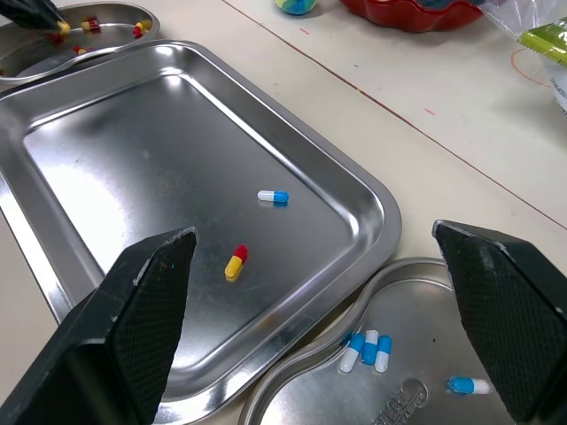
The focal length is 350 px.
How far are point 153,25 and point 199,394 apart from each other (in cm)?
36.4

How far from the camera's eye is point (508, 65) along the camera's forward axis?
15.08 inches

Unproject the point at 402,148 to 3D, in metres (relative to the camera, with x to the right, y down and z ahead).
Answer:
(0.101, -0.056, 0.296)

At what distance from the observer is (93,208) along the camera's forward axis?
0.247 meters

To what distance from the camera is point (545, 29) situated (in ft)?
0.903

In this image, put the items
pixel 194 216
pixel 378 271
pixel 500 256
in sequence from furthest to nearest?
pixel 194 216 > pixel 378 271 > pixel 500 256

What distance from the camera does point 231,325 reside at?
0.202m

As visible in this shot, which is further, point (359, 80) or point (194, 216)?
point (359, 80)

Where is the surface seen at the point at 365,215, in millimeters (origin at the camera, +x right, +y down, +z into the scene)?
(56, 2, 241)

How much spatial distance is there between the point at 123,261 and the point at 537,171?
331 millimetres

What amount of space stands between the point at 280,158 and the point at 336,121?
0.221ft

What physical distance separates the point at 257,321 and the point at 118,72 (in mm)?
272

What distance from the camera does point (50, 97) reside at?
0.979 ft

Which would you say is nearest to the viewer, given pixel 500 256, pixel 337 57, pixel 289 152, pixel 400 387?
pixel 500 256

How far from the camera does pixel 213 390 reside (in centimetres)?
16.2

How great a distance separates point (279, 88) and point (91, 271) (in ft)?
0.755

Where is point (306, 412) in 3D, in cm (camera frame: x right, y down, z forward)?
(1.1, 10.1, 17.3)

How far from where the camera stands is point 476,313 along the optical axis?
8.0cm

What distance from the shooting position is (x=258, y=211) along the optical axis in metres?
0.254

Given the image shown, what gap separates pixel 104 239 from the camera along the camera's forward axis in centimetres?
23.3

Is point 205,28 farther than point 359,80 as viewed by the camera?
Yes

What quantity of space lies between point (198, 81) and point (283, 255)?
207 mm

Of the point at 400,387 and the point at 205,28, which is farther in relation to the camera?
the point at 205,28
